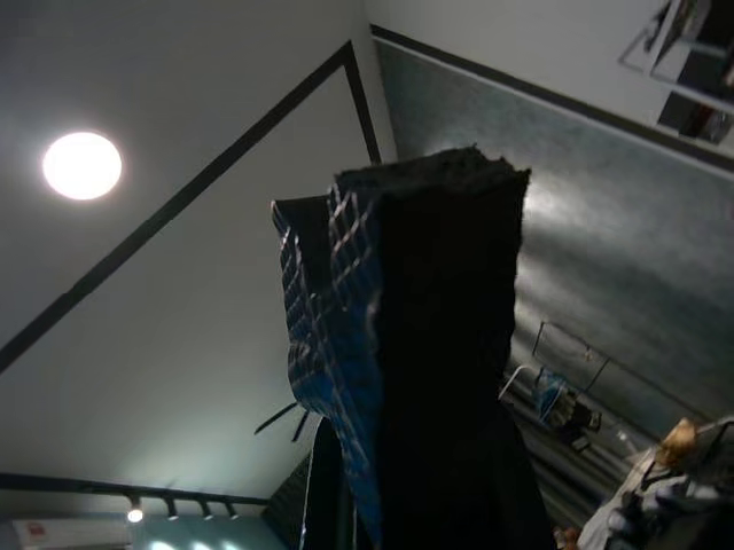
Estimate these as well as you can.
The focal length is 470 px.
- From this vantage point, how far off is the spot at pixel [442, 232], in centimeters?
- Around 7.3 cm.
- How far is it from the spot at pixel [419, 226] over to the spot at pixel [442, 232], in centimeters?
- About 0.4 cm.
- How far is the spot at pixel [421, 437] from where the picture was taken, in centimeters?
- Estimated at 7.8 cm.
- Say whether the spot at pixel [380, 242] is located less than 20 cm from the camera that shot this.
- yes
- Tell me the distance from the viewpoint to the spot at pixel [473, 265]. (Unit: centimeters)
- It's 7.6 cm away.
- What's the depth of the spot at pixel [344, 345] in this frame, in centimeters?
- The spot at pixel [344, 345] sits about 8.0 cm away.
